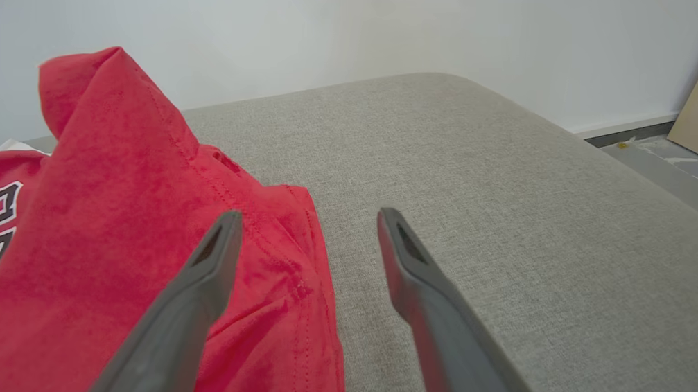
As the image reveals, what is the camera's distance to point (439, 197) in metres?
0.238

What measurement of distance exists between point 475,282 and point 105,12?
60.0cm

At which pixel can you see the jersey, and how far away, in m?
(84, 212), 0.158 m

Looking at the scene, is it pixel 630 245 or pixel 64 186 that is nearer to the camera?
pixel 64 186

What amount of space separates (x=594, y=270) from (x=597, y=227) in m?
0.038

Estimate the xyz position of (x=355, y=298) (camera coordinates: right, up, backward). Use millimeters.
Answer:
(3, -54, -175)

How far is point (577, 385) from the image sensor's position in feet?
0.471

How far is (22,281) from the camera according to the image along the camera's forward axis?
0.471 feet

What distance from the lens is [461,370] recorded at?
64mm

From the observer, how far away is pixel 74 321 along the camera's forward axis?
14.4 centimetres

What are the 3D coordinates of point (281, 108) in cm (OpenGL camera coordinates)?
(-7.5, 9.8, -37.7)

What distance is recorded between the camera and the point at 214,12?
0.511 metres

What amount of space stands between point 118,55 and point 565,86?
32.99 inches

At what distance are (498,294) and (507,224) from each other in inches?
2.20

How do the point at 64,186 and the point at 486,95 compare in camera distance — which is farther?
the point at 486,95

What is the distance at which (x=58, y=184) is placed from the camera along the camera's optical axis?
0.509 ft

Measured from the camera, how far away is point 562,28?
0.679 meters

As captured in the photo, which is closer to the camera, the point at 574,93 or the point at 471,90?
the point at 471,90
